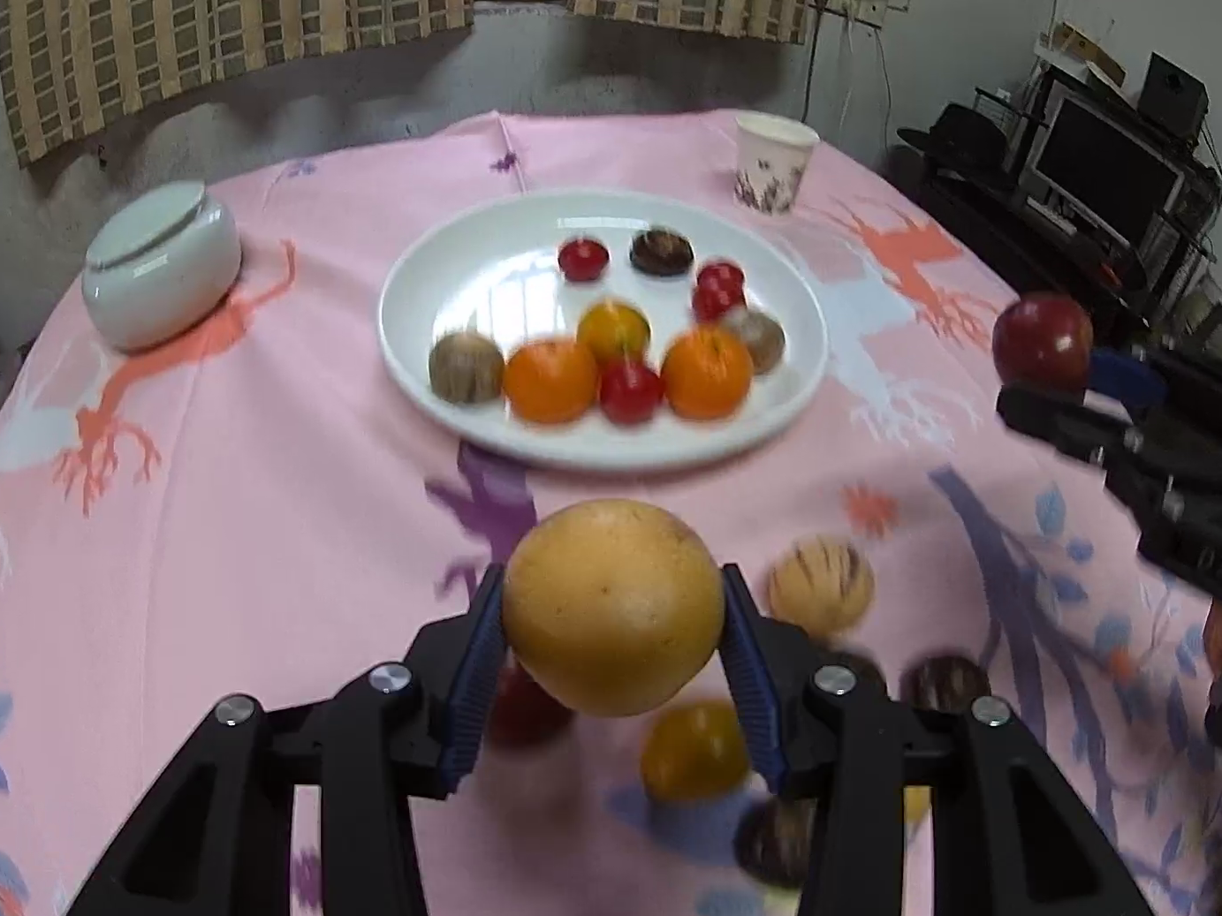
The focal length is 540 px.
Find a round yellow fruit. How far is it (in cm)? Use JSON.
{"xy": [612, 595], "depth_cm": 9.4}
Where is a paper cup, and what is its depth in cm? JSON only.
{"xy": [775, 149], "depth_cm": 37.7}
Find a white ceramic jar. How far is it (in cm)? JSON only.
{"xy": [166, 257], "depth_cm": 25.6}
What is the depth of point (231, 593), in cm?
18.8
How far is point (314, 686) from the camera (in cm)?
17.2
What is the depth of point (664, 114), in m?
0.984
